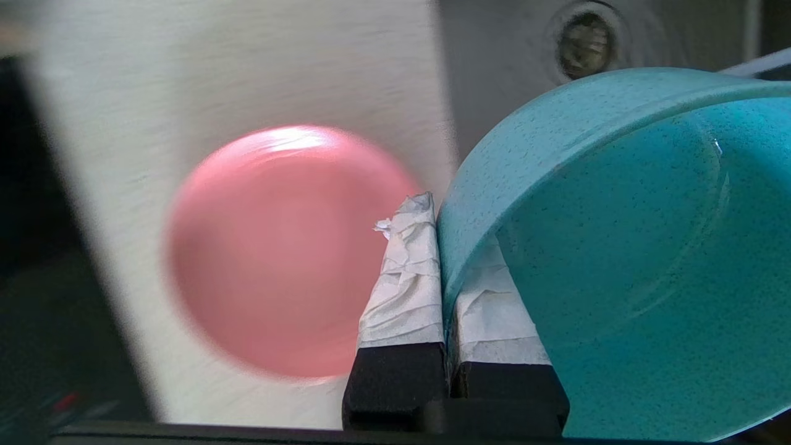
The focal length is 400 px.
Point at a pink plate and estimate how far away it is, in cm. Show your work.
Pixel: (275, 248)
Endpoints: (235, 356), (322, 127)
Span in the image = √((322 − 235)² + (356 − 127)²) = 245 px
Physical span ≈ 19.4 cm
Depth = focal length × physical span / span in the image = 400 × 19.4 / 245 = 31.7 cm
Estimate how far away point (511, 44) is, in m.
0.530
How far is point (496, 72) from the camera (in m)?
0.535
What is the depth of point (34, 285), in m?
0.301
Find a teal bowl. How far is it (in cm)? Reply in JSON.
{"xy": [649, 313], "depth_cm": 17.4}
